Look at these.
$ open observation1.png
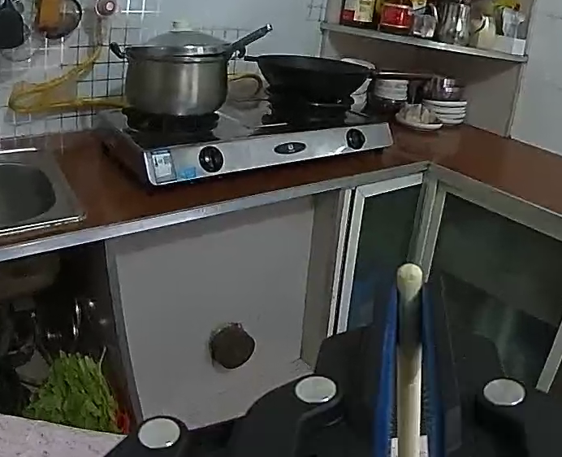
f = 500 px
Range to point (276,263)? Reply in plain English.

Somewhere near 1.285 meters.

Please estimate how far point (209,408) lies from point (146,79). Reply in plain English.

~0.866 meters

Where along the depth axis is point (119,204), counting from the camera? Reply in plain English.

Looks like 0.955 meters.

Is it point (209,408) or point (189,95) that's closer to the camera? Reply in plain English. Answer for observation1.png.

The closer one is point (189,95).

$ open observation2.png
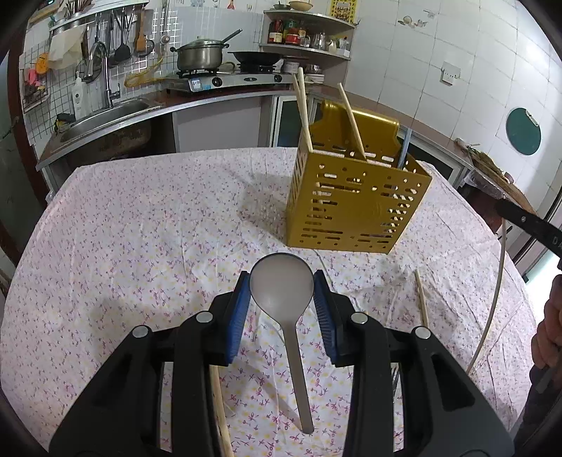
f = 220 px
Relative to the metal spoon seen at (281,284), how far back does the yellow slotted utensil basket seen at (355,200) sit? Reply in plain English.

Just about 0.109 meters.

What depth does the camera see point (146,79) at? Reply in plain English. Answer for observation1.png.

Roughly 1.052 meters.

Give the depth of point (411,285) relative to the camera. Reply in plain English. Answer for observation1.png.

It's about 0.116 meters away.

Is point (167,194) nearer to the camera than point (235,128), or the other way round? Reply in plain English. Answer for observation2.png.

Closer: point (167,194)

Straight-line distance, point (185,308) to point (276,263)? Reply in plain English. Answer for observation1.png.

0.271 meters

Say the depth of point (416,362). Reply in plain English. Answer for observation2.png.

0.053 meters.

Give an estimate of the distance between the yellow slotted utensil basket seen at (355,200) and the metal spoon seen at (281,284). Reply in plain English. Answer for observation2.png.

Around 0.148 meters.

